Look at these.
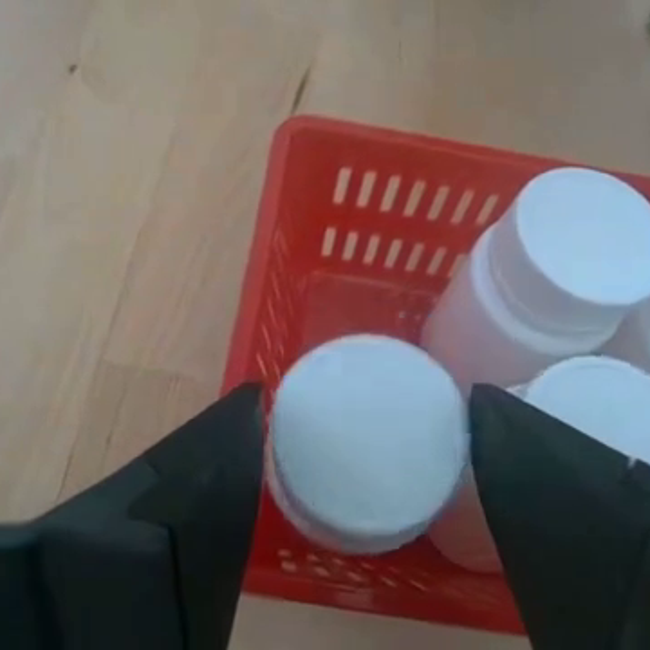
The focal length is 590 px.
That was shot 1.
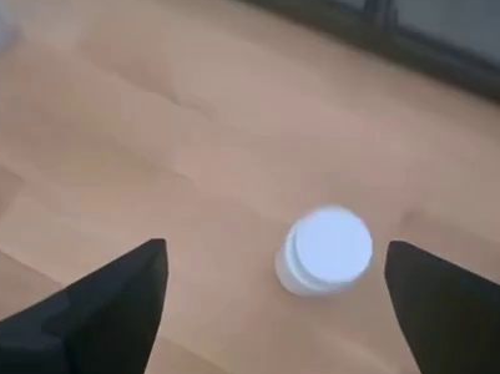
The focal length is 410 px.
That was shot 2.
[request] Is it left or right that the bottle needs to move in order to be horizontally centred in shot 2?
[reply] Left.
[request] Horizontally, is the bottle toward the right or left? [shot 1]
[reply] Right.
